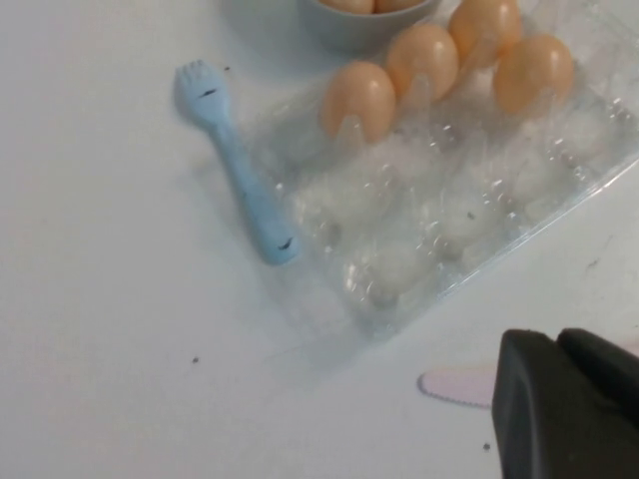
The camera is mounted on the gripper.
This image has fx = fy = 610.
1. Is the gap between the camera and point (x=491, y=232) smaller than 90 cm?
yes
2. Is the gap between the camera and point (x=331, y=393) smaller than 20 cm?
no
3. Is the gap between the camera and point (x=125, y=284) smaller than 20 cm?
no
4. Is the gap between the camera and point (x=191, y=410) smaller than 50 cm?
yes
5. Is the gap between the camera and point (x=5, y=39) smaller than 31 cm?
no
